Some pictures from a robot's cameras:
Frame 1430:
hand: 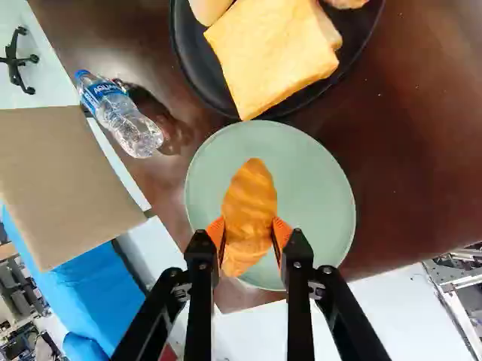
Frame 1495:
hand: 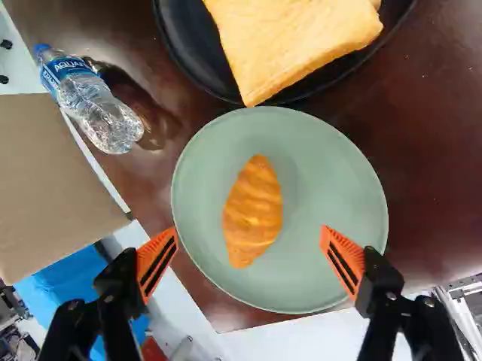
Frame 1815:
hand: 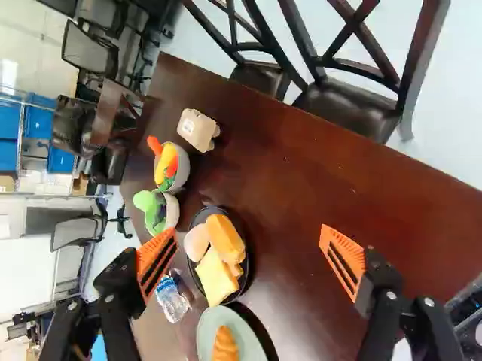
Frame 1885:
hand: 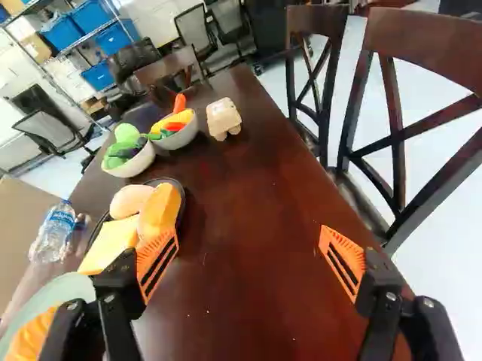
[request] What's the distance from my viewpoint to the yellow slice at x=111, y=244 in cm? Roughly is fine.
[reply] The yellow slice at x=111, y=244 appears at a camera distance of 36 cm.
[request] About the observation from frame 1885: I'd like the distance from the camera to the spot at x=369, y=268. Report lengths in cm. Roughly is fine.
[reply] Looking through the camera, the spot at x=369, y=268 is about 12 cm away.
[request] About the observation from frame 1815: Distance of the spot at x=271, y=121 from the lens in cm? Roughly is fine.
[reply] From the lens, the spot at x=271, y=121 is about 43 cm away.
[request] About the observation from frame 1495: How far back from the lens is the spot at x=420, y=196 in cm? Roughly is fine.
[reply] From the lens, the spot at x=420, y=196 is about 17 cm away.
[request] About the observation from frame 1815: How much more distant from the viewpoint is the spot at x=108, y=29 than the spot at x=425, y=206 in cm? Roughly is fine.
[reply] Along the optical axis, the spot at x=108, y=29 is offset behind the spot at x=425, y=206 by 211 cm.
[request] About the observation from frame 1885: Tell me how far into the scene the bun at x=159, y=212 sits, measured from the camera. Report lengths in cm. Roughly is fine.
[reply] The distance from the camera to the bun at x=159, y=212 is 35 cm.
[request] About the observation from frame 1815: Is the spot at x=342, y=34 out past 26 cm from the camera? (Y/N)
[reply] Y
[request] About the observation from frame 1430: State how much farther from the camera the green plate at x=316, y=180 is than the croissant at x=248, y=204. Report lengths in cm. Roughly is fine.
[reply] The depth of the green plate at x=316, y=180 exceeds that of the croissant at x=248, y=204 by 6 cm.
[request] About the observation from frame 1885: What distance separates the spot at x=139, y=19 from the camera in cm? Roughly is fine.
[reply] Seen from the camera, the spot at x=139, y=19 lies at a depth of 274 cm.
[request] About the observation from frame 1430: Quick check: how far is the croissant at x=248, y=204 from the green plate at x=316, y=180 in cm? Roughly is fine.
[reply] The distance separating the croissant at x=248, y=204 and the green plate at x=316, y=180 is roughly 11 cm.
